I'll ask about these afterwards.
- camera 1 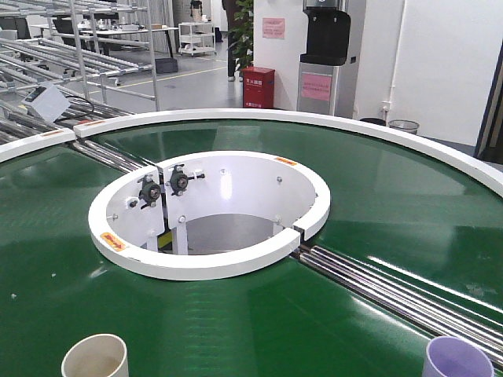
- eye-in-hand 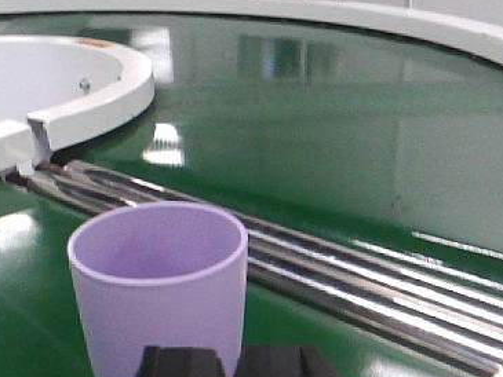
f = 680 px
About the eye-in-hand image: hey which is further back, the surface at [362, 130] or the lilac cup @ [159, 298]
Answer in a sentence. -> The surface at [362, 130] is further.
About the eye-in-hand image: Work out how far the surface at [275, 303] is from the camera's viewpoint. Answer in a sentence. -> Its depth is about 428 mm.
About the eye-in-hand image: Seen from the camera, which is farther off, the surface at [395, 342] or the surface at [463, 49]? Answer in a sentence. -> The surface at [463, 49] lies farther out.
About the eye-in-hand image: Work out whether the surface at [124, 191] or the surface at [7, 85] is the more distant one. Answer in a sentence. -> The surface at [7, 85] is deeper.
